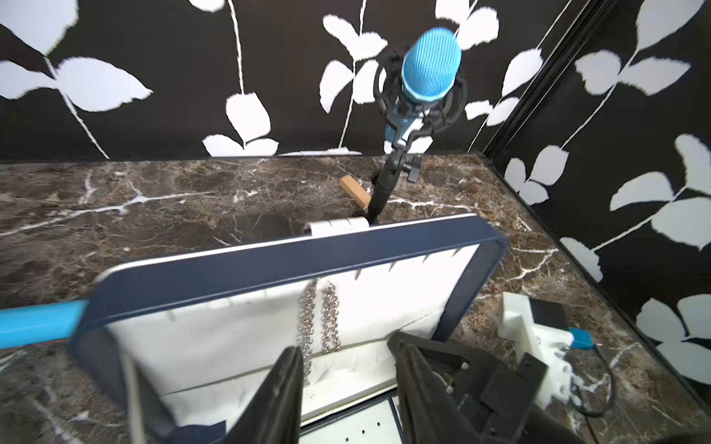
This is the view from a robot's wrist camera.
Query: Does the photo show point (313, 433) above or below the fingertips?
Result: below
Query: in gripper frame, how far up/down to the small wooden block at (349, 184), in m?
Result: down: 0.079
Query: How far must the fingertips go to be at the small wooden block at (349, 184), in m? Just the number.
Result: 0.401
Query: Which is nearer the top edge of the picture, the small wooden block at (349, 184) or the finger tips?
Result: the small wooden block at (349, 184)
